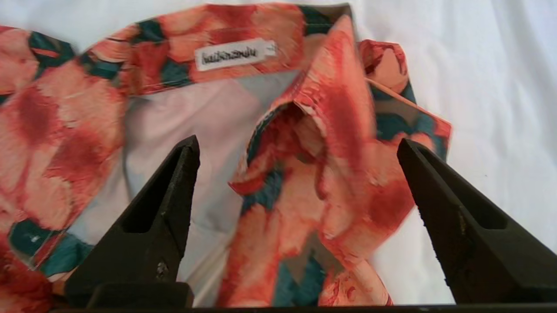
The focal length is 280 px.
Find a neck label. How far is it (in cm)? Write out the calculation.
Position in the image: (230, 54)
Endpoints: (195, 60), (277, 47)
Apparent size = √((277 - 195)² + (60 - 47)²) = 83 px
Actual size ≈ 6.1 cm
Distance = focal length × actual size / apparent size = 280 × 6.1 / 83 = 20.6 cm
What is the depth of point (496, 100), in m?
0.231
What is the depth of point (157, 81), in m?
0.201
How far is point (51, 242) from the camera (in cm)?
17.5
